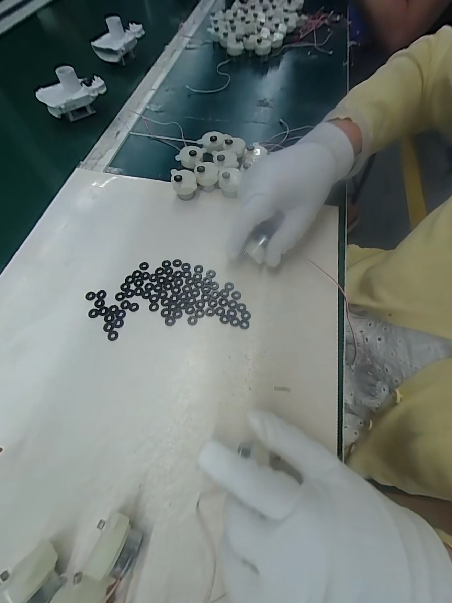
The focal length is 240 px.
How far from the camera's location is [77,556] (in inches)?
6.92

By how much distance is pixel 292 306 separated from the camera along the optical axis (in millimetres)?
257

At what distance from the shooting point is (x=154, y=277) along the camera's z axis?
0.906 ft

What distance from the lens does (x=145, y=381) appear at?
22.7cm

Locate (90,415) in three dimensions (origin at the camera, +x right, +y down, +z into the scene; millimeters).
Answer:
(-122, 102, 215)

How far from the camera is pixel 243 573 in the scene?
13.7 cm

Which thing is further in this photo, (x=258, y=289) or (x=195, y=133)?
(x=195, y=133)

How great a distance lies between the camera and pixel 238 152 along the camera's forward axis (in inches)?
13.19

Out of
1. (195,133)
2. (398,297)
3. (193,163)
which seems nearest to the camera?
(398,297)

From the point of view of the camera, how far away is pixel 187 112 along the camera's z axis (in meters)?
0.410

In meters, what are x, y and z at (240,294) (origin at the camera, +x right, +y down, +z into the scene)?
(0.016, -0.008, 0.267)

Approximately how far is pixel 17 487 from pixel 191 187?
0.341 m

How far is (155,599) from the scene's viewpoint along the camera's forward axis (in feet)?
0.543

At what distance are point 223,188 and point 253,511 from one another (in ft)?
1.076

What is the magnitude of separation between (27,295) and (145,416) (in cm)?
18.8

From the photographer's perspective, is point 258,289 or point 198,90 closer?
point 258,289

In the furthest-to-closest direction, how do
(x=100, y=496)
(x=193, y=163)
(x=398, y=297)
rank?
(x=193, y=163) > (x=398, y=297) > (x=100, y=496)

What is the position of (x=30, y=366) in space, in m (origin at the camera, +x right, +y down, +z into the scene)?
(-0.189, 0.063, 0.230)

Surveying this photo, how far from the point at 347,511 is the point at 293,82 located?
25.93 inches

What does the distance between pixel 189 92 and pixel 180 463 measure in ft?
1.873

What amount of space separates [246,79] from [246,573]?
66.8cm

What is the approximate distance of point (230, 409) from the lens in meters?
0.217

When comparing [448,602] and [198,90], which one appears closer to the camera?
[448,602]
